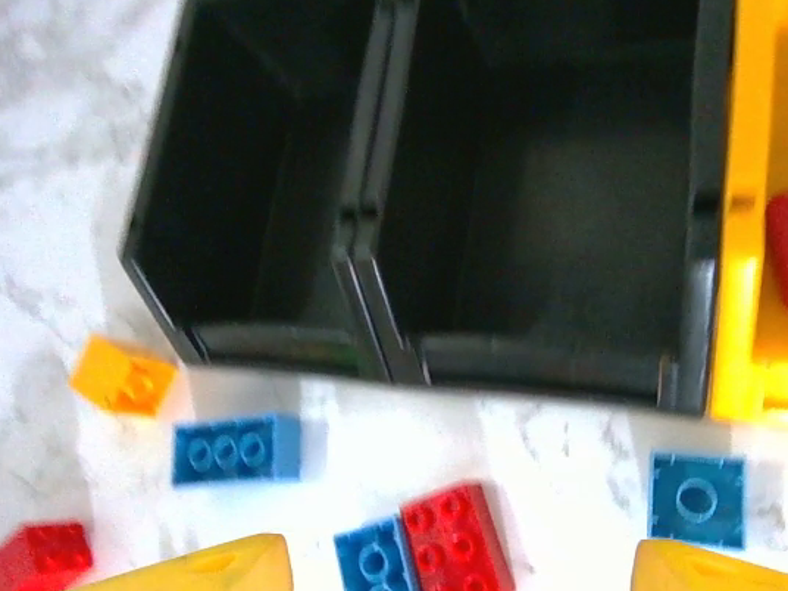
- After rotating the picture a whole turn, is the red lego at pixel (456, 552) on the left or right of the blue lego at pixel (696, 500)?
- left
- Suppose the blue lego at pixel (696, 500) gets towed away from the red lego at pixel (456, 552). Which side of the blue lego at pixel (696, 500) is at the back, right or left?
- left
